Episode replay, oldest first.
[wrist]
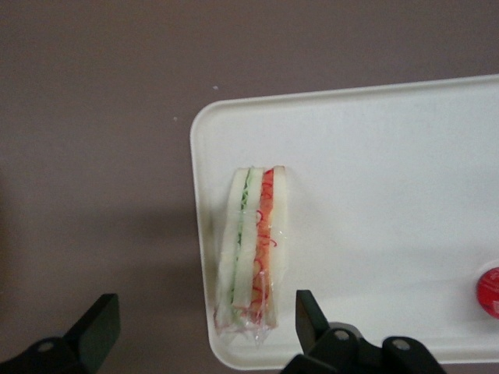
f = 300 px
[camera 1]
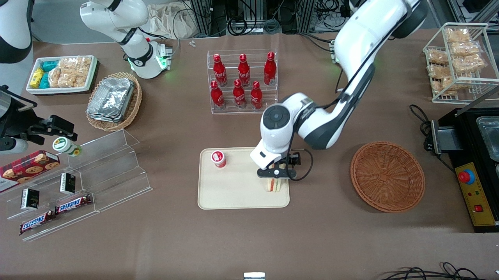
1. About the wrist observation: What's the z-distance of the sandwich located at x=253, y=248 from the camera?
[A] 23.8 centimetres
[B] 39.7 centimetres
[A]
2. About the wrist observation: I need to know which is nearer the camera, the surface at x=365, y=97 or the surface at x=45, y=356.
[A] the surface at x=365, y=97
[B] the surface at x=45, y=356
[B]
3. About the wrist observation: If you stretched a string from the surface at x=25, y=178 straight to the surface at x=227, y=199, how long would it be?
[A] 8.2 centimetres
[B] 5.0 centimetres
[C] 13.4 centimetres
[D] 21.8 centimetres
[D]
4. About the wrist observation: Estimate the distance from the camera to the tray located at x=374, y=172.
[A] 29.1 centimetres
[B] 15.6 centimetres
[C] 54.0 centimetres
[A]
